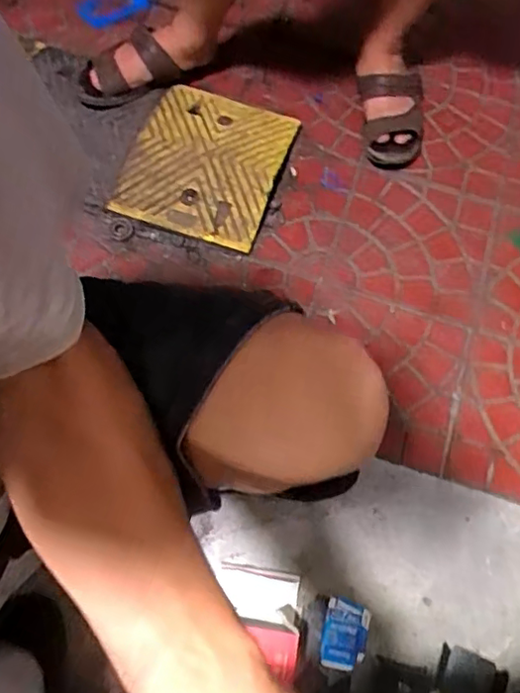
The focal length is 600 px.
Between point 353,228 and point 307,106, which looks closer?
point 353,228

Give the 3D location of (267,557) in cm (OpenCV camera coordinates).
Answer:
(1.1, 28.4, 80.3)

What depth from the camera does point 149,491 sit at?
357mm

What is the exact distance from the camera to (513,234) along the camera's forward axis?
1.011 meters

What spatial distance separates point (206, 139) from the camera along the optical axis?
1030 millimetres

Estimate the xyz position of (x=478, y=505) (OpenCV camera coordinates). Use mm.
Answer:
(306, 222, 833)

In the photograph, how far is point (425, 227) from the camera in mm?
1002

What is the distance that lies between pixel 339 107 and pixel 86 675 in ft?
3.323

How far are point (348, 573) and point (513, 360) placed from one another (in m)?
0.413

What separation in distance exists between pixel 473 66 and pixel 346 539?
35.91 inches

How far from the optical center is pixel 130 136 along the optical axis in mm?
1029

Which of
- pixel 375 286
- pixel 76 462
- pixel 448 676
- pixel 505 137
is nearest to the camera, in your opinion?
pixel 76 462

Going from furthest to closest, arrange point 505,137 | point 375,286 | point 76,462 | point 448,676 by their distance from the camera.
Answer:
point 505,137 > point 375,286 > point 448,676 > point 76,462

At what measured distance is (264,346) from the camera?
14.27 inches

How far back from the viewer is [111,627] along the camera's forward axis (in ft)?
1.112

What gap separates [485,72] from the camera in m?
1.145

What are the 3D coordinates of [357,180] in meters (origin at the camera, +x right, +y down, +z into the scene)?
(0.171, -0.292, 1.048)

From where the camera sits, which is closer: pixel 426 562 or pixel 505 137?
pixel 426 562

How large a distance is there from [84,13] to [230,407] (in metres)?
1.087

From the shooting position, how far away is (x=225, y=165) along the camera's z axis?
994 millimetres

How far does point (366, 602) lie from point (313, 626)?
3.05 inches

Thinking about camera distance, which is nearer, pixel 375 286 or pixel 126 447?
pixel 126 447

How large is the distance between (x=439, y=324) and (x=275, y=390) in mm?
648
